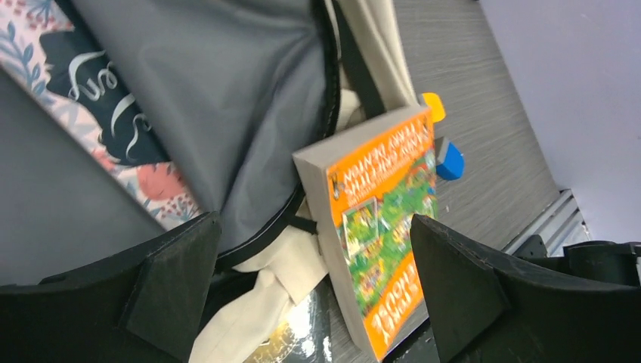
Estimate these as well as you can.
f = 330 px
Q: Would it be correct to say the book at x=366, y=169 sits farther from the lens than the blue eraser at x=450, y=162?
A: no
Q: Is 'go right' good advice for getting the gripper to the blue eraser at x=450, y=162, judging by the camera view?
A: yes
